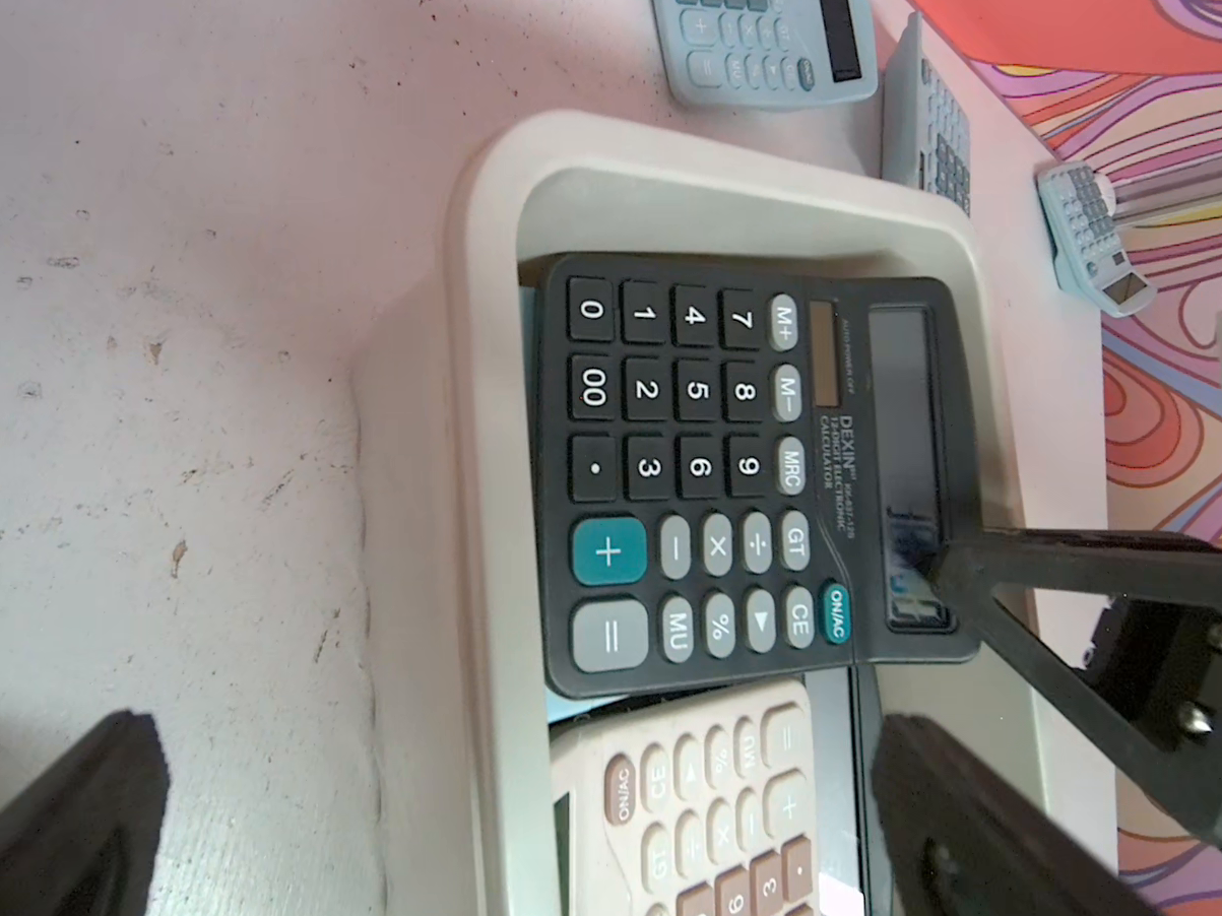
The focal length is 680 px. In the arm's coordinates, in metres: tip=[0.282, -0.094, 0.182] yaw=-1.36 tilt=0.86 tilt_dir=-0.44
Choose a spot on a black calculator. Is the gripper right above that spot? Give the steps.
Black calculator: at (737, 469)
Spot straight below the gripper: (270, 607)
Offset right in the image ≈ 0.112 m
Offset up in the image ≈ 0.041 m
Image right, in the arm's axes = (cos(yaw), sin(yaw)) = (cos(-1.36), sin(-1.36)) = (0.209, -0.978)
Image up, in the arm's axes = (-sin(yaw), cos(yaw)) = (0.978, 0.209)
Move = offset right × image right + offset up × image up = 0.112 × (0.209, -0.978) + 0.041 × (0.978, 0.209) = (0.064, -0.101) m
Target = tip + move = (0.282, -0.094) + (0.064, -0.101) = (0.346, -0.195) m
Distance to move = √(0.064² + (-0.101)²) = 0.120 m
Lined up (within 0.02 m)? 0.120 ≥ 0.02, so no
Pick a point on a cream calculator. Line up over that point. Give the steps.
Cream calculator: at (693, 836)
Spot straight below the gripper: (270, 607)
Offset right in the image ≈ 0.110 m
Offset up in the image ≈ -0.064 m
Image right, in the arm's axes = (cos(yaw), sin(yaw)) = (cos(-1.36), sin(-1.36)) = (0.209, -0.978)
Image up, in the arm's axes = (-sin(yaw), cos(yaw)) = (0.978, 0.209)
Move = offset right × image right + offset up × image up = 0.110 × (0.209, -0.978) + (-0.064) × (0.978, 0.209) = (-0.040, -0.121) m
Target = tip + move = (0.282, -0.094) + (-0.040, -0.121) = (0.242, -0.215) m
Distance to move = √((-0.040)² + (-0.121)²) = 0.127 m
Lined up to begin with (within 0.02 m)? 0.127 ≥ 0.02, so no
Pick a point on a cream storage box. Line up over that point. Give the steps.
Cream storage box: at (481, 299)
Spot straight below the gripper: (270, 607)
Offset right in the image ≈ 0.012 m
Offset up in the image ≈ 0.074 m
Image right, in the arm's axes = (cos(yaw), sin(yaw)) = (cos(-1.36), sin(-1.36)) = (0.209, -0.978)
Image up, in the arm's axes = (-sin(yaw), cos(yaw)) = (0.978, 0.209)
Move = offset right × image right + offset up × image up = 0.012 × (0.209, -0.978) + 0.074 × (0.978, 0.209) = (0.075, 0.004) m
Target = tip + move = (0.282, -0.094) + (0.075, 0.004) = (0.357, -0.090) m
Distance to move = √(0.075² + 0.004²) = 0.075 m
Lined up to begin with (within 0.02 m)? 0.075 ≥ 0.02, so no
